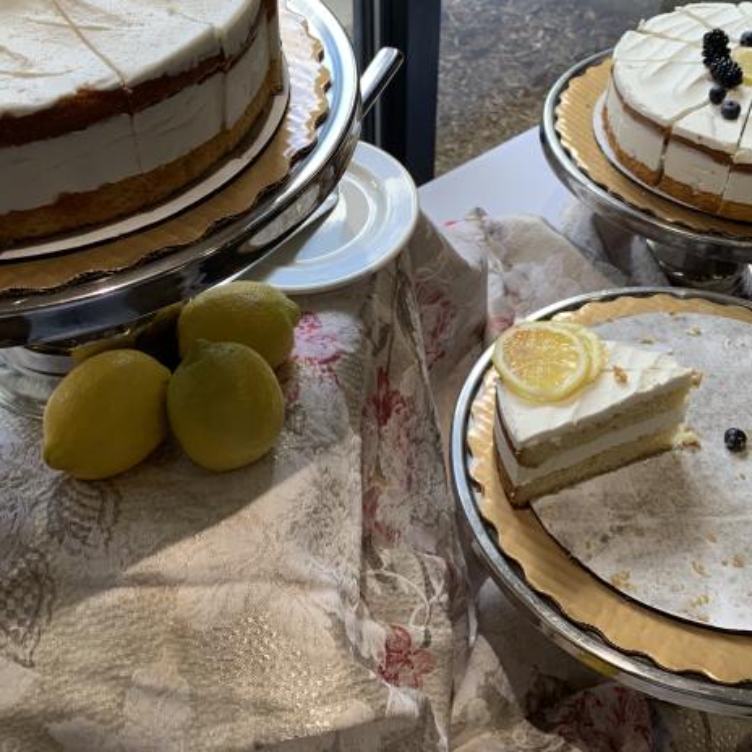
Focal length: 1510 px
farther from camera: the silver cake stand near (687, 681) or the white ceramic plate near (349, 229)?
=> the white ceramic plate
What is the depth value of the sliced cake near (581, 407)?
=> It's roughly 868 millimetres from the lens.
